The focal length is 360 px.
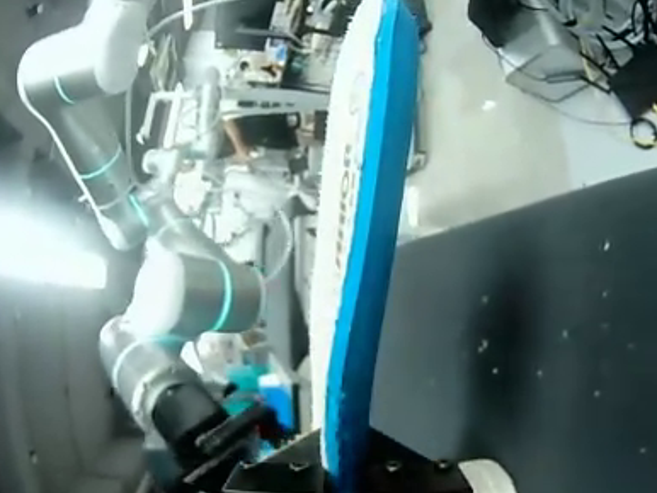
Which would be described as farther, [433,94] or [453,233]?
[433,94]

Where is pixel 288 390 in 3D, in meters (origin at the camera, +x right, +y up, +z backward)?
(-0.179, -0.619, -1.470)

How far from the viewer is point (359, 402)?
2.98 inches

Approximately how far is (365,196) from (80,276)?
353.6cm

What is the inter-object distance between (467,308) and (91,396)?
17.119 ft

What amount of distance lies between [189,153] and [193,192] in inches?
22.96

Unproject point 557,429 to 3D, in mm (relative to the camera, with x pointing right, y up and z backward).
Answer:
(151, -115, -179)

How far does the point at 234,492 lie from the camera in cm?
6.7

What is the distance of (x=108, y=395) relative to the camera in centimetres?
428.1

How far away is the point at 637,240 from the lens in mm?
143

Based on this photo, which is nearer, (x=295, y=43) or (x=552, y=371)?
(x=552, y=371)

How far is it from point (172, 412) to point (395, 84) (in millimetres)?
339

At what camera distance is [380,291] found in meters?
0.07

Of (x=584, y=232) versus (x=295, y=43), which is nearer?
(x=584, y=232)

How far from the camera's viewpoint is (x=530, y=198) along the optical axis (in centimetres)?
105.9

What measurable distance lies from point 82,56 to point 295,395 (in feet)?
4.64

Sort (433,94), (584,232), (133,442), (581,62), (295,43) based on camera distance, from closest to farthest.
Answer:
(584,232), (581,62), (433,94), (295,43), (133,442)

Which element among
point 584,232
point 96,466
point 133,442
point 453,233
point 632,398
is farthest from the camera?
point 133,442

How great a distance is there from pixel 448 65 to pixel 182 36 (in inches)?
213.08

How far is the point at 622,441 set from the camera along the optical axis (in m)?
0.13

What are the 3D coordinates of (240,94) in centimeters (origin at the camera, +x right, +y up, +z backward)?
(-52.7, 93.4, -200.1)

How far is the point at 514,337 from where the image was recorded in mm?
236

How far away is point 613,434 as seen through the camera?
0.443 feet
